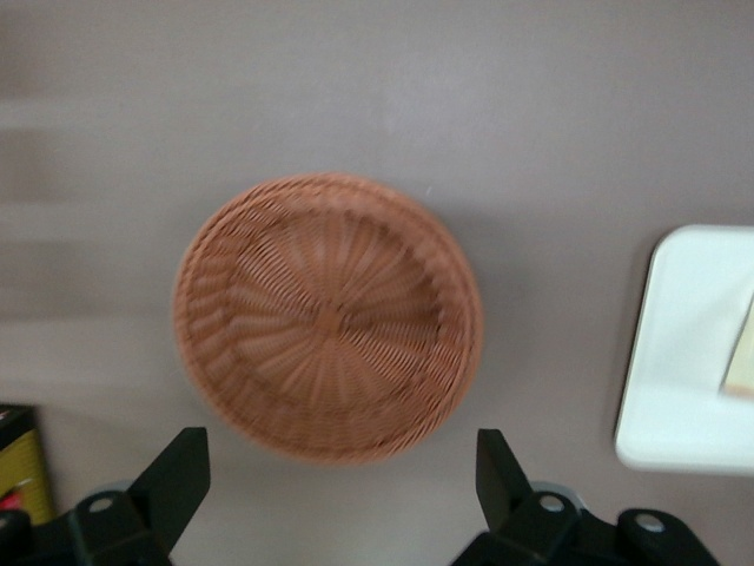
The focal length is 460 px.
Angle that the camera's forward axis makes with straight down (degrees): 16°
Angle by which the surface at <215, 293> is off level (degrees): 57°
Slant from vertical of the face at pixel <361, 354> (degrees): 88°
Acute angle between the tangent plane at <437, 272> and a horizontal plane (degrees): 56°
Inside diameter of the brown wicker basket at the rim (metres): 0.275 metres
